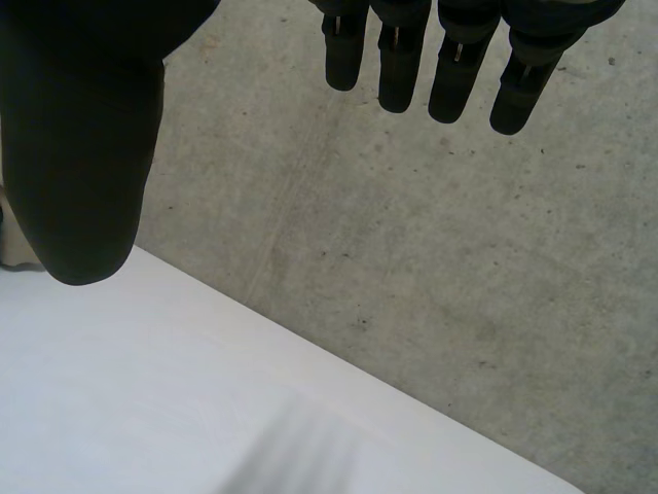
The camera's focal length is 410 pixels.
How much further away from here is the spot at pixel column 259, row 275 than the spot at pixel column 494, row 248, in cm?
About 10.3 cm

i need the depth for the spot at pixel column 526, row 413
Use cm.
About 64.5 cm

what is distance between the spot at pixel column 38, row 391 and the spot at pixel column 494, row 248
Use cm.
About 60.8 cm

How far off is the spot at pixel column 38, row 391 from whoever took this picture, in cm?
About 36.5 cm

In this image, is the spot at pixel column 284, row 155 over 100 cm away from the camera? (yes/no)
No

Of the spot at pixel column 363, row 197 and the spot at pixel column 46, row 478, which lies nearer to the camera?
The spot at pixel column 46, row 478

